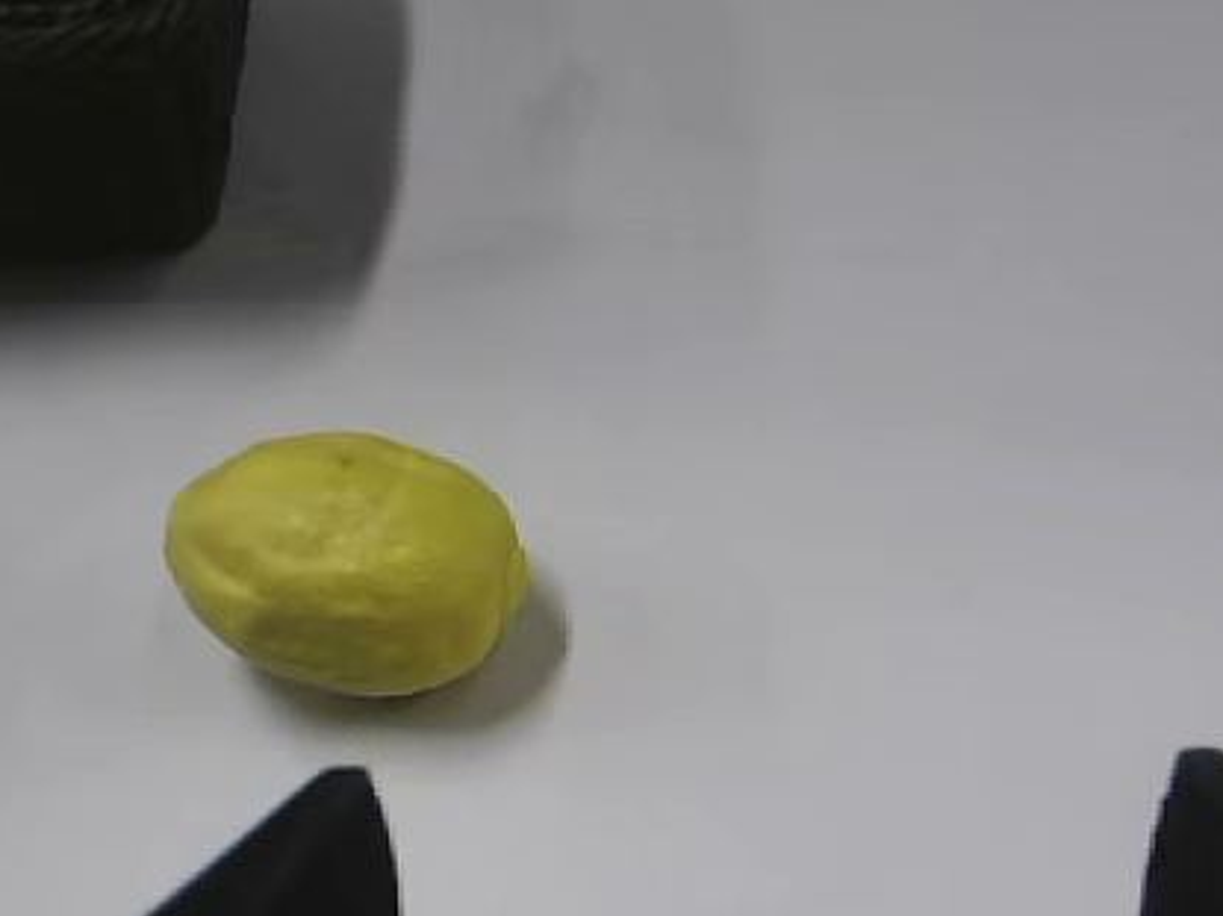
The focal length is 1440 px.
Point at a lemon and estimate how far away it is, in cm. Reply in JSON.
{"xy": [346, 564], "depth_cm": 33.7}
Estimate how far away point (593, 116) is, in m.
0.534
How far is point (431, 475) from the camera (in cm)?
35.4
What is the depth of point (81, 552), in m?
0.412
